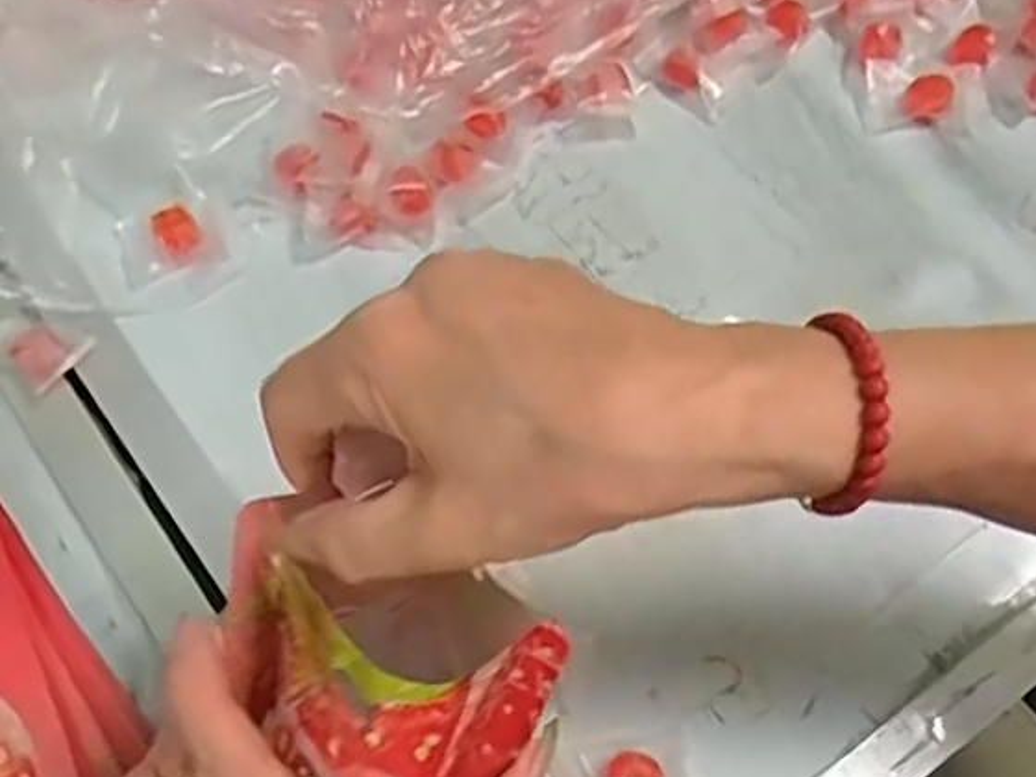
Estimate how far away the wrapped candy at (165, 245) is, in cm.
46.9
